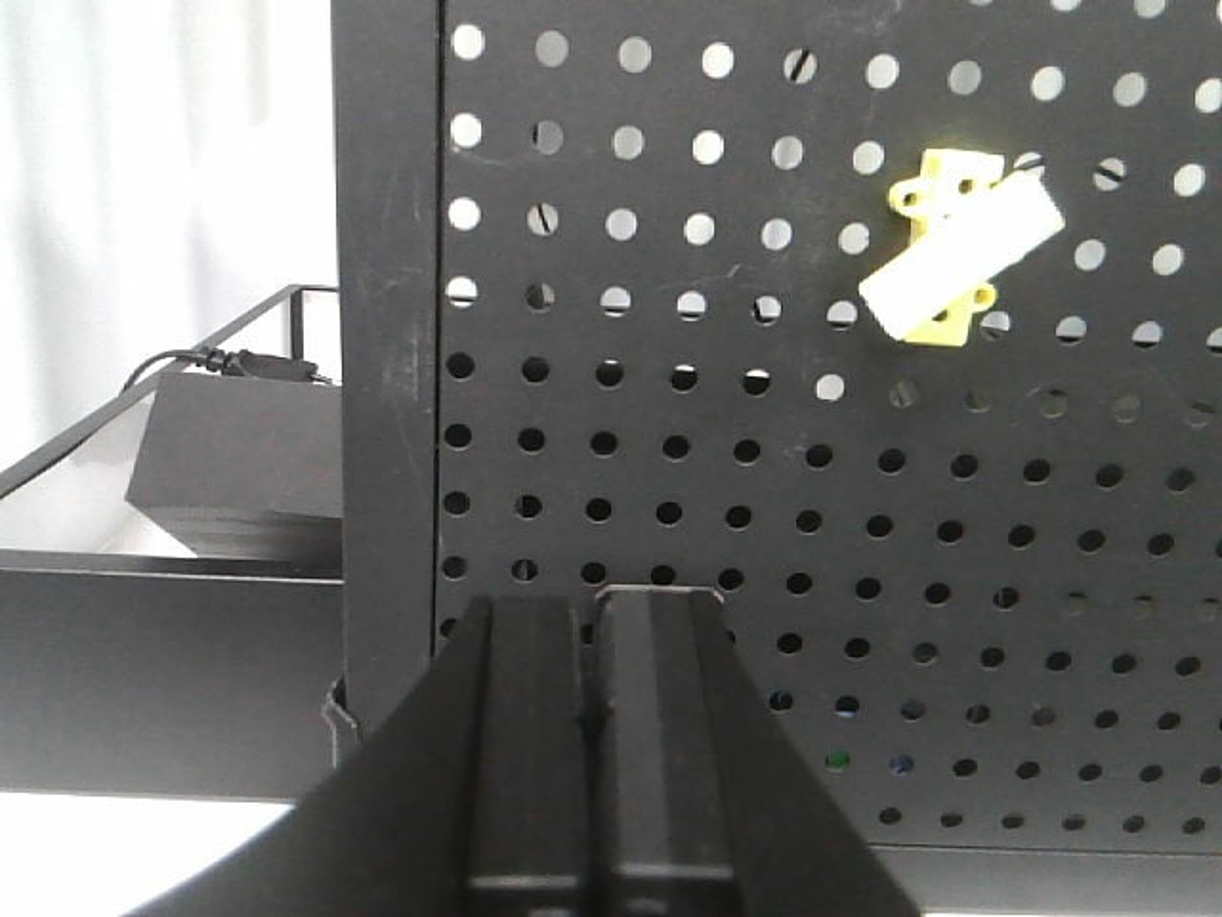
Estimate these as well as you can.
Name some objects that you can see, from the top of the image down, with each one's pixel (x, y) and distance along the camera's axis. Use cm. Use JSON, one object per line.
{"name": "yellow plastic part", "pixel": [948, 176], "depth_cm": 17.7}
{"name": "white rectangular block", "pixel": [993, 230], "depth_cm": 17.2}
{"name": "dark gray box", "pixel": [228, 467], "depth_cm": 25.5}
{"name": "black perforated metal panel", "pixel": [978, 589], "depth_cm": 21.3}

